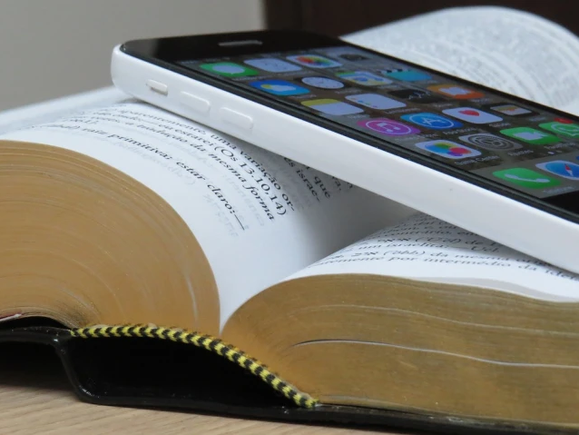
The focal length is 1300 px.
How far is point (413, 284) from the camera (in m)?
0.220
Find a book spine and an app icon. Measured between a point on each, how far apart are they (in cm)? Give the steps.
Book spine: pixel (201, 344), depth ≈ 23.6 cm
App icon: pixel (526, 178), depth ≈ 23.8 cm
Offset in the image plane ≈ 6.7 cm
Depth offset = 23.8 − 23.6 = 0.2 cm
Straight-line distance = √(offset in the image plane² + depth offset²) = √(6.7² + 0.2²) = 6.7 cm
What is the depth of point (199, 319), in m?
0.238
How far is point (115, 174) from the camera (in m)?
0.239
